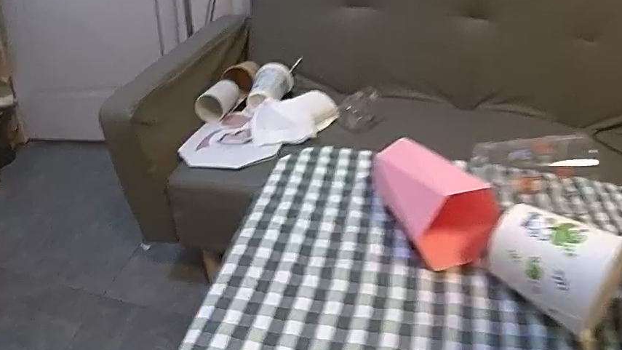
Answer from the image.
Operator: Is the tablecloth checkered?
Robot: Yes, it is.
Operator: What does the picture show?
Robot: Empty cups and containers lie on a table with a checkered cloth and on a sofa behind it.
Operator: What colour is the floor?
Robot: Grey
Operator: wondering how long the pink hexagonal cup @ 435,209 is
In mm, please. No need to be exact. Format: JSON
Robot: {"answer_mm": 109}
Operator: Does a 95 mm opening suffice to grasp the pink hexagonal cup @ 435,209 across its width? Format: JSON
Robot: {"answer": true}
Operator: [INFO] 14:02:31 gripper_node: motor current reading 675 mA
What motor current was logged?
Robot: 675 mA
